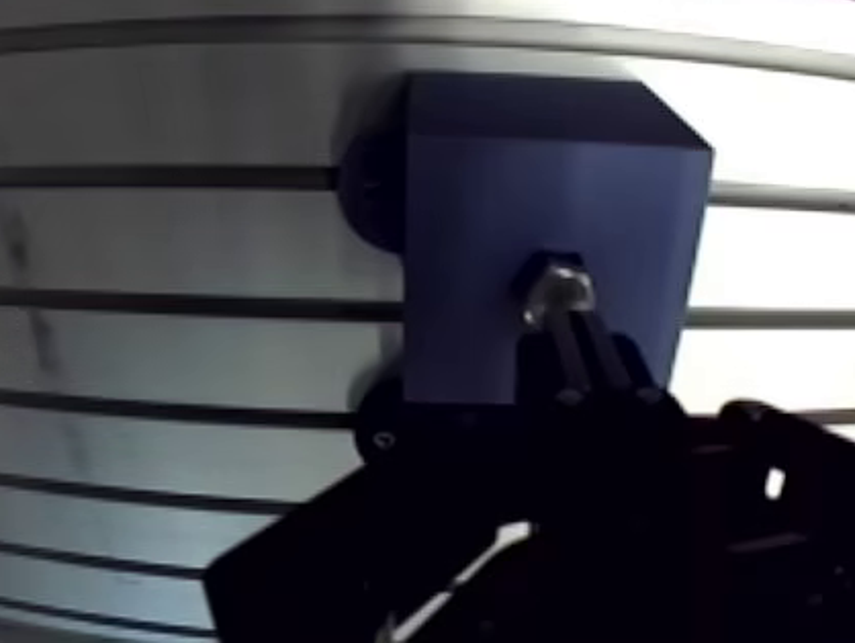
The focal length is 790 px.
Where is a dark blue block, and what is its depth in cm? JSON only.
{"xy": [555, 162], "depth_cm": 18.1}
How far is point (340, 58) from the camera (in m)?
0.24
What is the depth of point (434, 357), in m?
0.20
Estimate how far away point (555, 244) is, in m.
0.19
